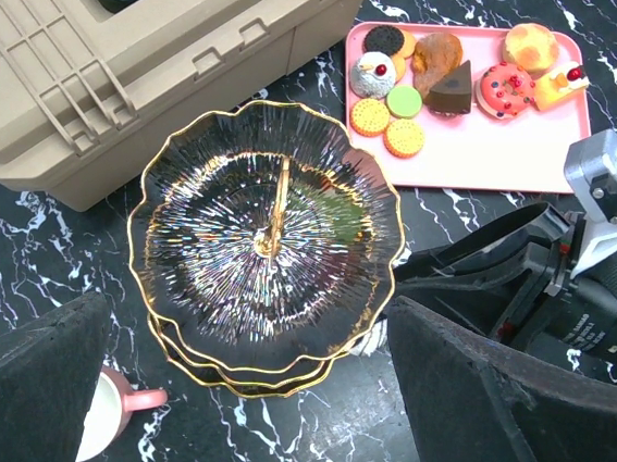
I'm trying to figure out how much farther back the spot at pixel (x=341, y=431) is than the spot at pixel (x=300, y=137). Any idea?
by 210mm
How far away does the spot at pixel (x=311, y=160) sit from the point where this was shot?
I'd estimate 304mm.
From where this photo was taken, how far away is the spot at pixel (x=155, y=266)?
278mm.
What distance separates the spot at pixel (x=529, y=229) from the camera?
Its depth is about 321mm.
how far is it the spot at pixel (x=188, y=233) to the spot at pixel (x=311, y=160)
Estimated: 90mm.
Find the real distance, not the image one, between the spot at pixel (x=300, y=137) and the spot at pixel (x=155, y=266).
I'd say 123mm.
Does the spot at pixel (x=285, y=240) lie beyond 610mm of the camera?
nope
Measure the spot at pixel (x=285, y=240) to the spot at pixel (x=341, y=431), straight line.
Around 310mm, point to point.
